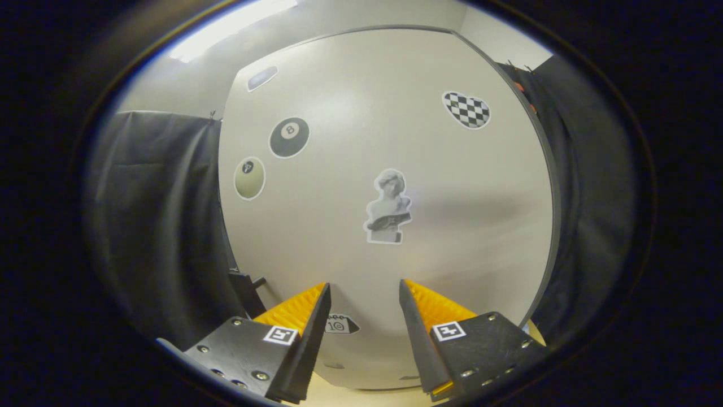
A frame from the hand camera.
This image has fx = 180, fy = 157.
From where this photo was taken, how far away is the black billiard ball? (in centimeters)
Answer: 13.2 centimetres.
Estimate the camera's range to the bust. (in centimeters)
Answer: 13.1 centimetres.
The point at [423, 237] is how far from the camera? (in centimeters)
Answer: 13.0 centimetres.
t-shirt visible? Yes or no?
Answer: No.
What is the direct line distance between the point at [379, 143] and the point at [433, 181]? (in centimeters)
Answer: 5.1 centimetres.
Camera distance of the checkered heart? (in centimeters)
Answer: 11.8 centimetres.
Find a small dark sticker and give the pixel.
Answer: [340, 324]
